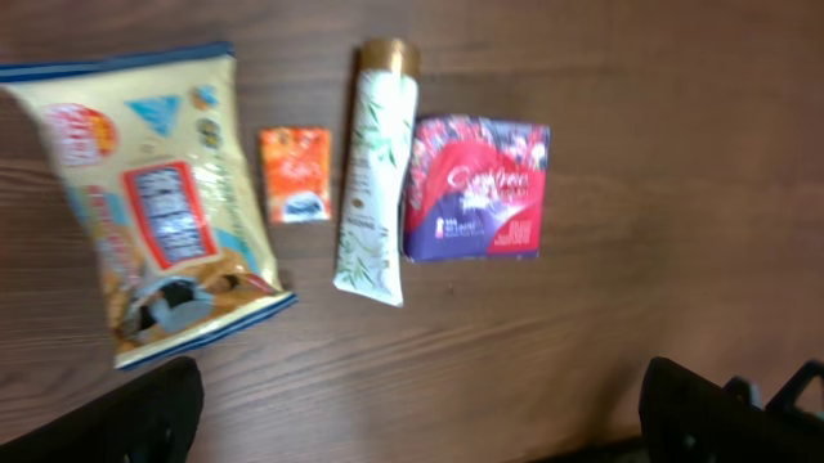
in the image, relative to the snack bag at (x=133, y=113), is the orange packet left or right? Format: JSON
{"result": "right"}
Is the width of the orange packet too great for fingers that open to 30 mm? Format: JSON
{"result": true}
